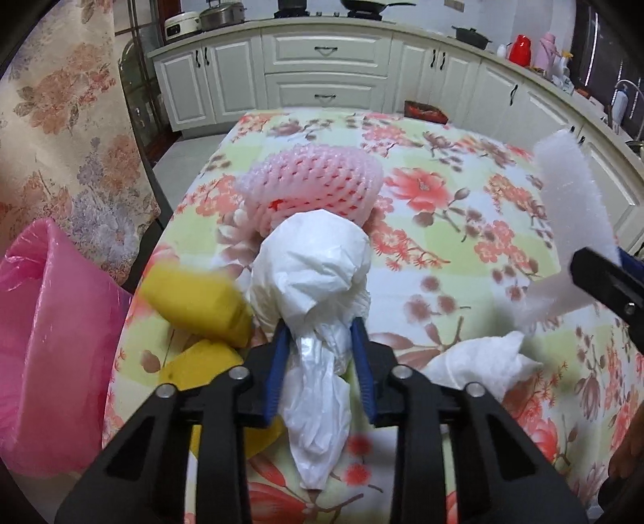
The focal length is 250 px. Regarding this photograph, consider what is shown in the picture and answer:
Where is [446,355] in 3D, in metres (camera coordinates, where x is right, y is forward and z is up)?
(0.062, 0.106, -0.044)

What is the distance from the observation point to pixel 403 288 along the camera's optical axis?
0.17 metres

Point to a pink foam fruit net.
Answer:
(314, 181)

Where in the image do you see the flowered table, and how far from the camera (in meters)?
(462,225), 0.206 meters

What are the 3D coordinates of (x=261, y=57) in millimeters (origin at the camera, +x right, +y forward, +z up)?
(-342, 1040, 1213)

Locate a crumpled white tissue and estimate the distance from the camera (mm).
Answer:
[478,362], 97 mm

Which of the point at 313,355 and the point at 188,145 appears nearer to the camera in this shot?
the point at 313,355

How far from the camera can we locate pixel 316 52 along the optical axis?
3.356ft

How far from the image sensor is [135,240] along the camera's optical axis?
404 millimetres

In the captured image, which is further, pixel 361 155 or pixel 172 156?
pixel 172 156

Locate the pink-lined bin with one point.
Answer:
[52, 355]

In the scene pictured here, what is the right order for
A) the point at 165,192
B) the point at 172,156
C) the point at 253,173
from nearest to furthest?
the point at 253,173, the point at 165,192, the point at 172,156

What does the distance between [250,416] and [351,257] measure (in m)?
0.08

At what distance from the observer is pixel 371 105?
1.30 meters

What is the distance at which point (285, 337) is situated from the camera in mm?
107

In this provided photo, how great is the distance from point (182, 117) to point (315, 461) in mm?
1954

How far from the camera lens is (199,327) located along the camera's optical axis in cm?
11.5

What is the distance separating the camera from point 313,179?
0.449 feet

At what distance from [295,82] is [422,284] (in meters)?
1.52

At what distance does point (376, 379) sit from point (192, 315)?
9.0cm

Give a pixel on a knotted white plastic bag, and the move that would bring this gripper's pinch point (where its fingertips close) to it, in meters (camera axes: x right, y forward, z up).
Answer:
(314, 262), offset (-0.002, -0.028, 0.036)

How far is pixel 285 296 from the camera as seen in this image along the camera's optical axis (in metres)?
0.10
